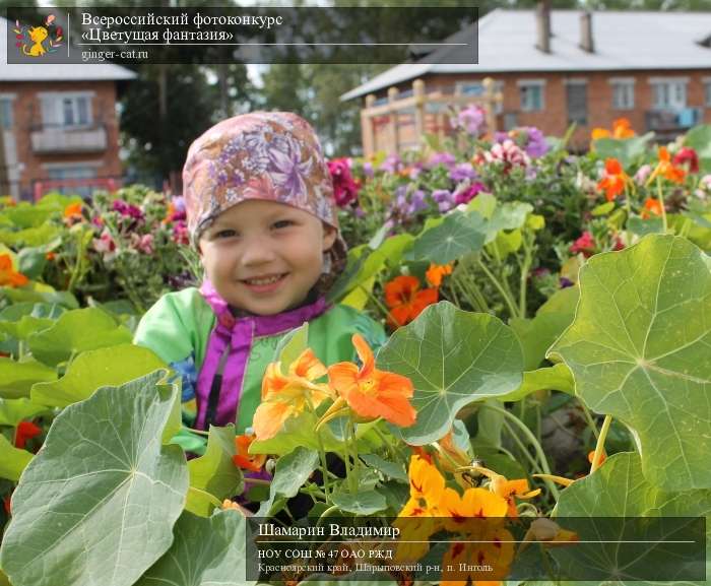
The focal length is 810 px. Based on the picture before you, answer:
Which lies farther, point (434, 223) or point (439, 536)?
point (434, 223)

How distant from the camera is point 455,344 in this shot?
705 mm

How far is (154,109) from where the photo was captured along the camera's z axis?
101 feet

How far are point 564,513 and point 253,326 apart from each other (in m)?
0.92

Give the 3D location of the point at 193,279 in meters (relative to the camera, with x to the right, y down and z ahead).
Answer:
(-0.41, -0.03, 2.06)

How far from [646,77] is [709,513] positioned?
27796mm

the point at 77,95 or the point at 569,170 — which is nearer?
the point at 569,170

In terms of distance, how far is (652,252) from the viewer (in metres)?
0.59

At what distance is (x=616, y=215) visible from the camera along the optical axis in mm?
1920

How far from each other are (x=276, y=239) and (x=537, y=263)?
90 centimetres

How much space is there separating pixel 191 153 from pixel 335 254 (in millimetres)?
341

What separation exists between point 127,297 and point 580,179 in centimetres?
136

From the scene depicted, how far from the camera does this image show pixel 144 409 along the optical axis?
2.21 ft

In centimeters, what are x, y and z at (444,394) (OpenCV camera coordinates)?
(8, 9, 69)

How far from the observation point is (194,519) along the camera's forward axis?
0.60 m

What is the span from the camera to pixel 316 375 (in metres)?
0.62

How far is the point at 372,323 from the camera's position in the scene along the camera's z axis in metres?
1.49

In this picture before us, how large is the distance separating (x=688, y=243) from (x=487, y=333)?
19 centimetres

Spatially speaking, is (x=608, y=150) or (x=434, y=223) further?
(x=608, y=150)

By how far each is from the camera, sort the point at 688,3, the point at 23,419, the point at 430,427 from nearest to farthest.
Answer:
the point at 430,427
the point at 23,419
the point at 688,3

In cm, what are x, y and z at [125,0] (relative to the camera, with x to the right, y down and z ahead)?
(-123, -156, 433)

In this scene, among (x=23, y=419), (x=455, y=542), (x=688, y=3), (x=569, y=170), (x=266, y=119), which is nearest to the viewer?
(x=455, y=542)

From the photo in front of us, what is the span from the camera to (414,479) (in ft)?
1.77
